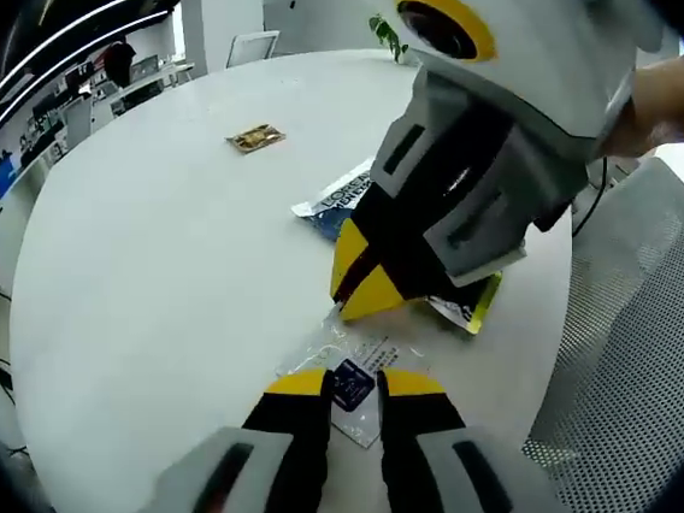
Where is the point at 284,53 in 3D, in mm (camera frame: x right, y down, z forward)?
(-791, -2744, 2579)

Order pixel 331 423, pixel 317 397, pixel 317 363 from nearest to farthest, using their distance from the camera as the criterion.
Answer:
pixel 317 397, pixel 331 423, pixel 317 363

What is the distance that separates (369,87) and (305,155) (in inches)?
13.61

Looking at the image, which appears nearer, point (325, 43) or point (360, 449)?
point (360, 449)

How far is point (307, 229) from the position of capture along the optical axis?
18.9 centimetres

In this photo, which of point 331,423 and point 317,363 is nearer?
point 331,423

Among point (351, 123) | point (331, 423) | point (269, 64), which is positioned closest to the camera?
point (331, 423)

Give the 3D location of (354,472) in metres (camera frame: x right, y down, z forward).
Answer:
(0.006, 0.107, 0.092)

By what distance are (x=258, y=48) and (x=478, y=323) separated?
145.4cm

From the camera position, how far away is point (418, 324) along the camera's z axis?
0.14 m

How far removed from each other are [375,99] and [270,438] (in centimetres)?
49.0

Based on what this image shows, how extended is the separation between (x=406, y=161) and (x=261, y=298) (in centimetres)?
11.4

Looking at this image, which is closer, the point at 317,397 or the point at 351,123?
the point at 317,397

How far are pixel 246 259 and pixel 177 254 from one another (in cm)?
6.2

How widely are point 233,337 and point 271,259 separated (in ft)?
0.20

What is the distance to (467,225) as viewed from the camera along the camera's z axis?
82mm

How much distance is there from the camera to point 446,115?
0.08m

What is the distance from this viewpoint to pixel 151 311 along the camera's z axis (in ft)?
0.46

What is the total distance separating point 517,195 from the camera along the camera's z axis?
66mm

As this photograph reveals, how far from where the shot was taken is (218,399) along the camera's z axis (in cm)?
11.2

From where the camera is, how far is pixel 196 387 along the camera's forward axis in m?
0.11

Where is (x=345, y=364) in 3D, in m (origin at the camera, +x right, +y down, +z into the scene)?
(0.001, 0.058, 0.129)

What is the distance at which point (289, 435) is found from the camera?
0.06 m
